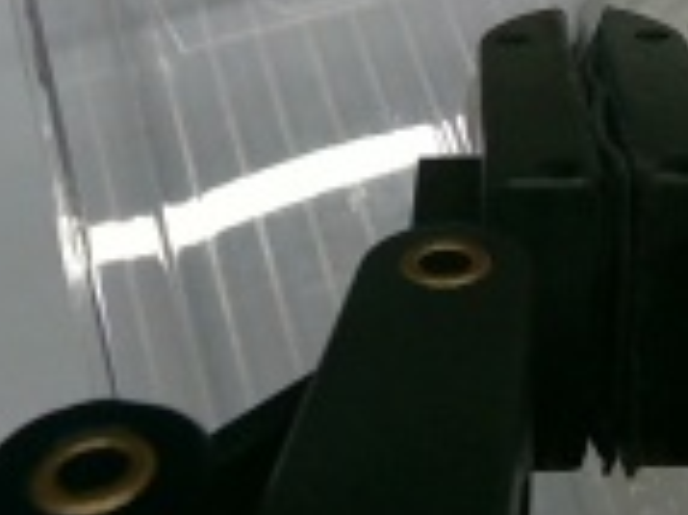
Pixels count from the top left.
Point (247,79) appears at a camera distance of 9.0in.
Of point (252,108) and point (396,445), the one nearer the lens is point (396,445).
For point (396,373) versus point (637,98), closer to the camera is point (396,373).
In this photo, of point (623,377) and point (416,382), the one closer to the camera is point (416,382).
